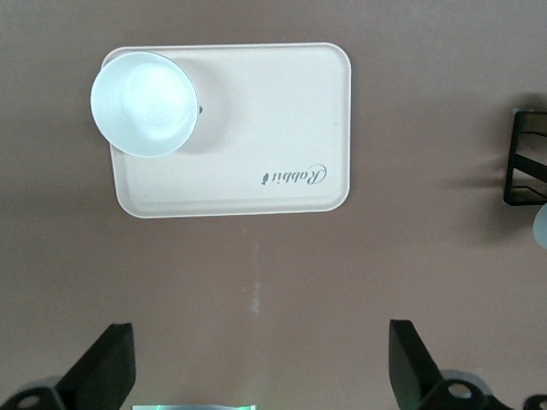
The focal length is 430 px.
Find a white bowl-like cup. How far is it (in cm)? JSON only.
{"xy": [145, 99], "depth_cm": 52.6}
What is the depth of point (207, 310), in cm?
62.5
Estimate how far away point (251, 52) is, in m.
0.535
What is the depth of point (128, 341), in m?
0.145
